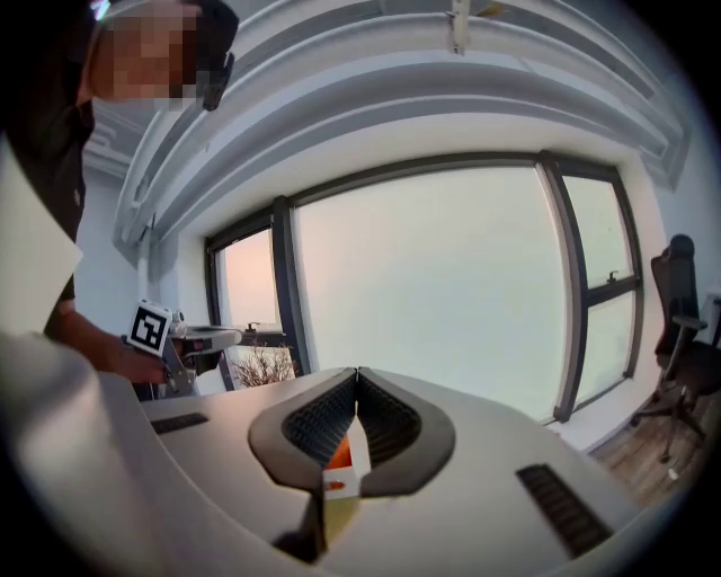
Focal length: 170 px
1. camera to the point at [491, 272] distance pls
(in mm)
That's 750 mm.
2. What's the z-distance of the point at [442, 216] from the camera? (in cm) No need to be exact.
81 cm from the camera.
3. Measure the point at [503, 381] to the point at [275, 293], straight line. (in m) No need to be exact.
approx 1.51 m
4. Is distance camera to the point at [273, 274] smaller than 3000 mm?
yes
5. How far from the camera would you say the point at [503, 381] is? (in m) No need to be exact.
Around 0.73 m.
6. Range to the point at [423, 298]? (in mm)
About 851 mm from the camera.
